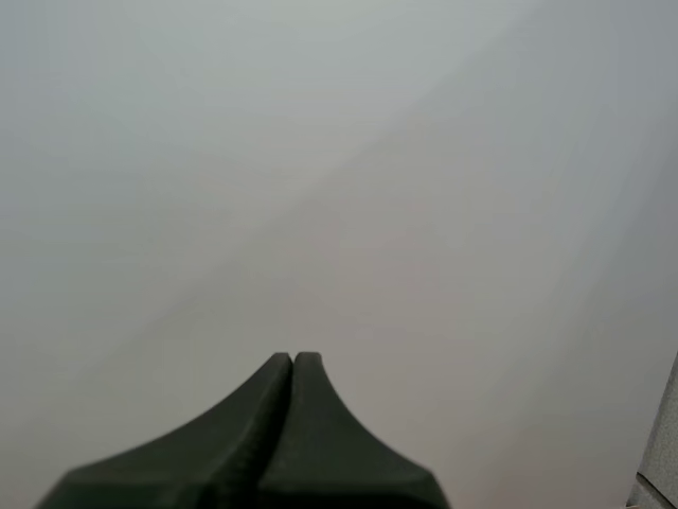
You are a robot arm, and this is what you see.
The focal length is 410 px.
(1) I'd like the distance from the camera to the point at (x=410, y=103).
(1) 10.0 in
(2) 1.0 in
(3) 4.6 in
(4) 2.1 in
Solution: 1
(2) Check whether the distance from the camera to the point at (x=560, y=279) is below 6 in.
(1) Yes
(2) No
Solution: 2
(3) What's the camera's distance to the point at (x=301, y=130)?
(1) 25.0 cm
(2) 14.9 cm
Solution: 1
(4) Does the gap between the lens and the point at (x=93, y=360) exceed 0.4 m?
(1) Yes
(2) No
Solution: 2
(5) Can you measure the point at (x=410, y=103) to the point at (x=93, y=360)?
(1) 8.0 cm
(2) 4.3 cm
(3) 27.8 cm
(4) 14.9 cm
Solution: 3
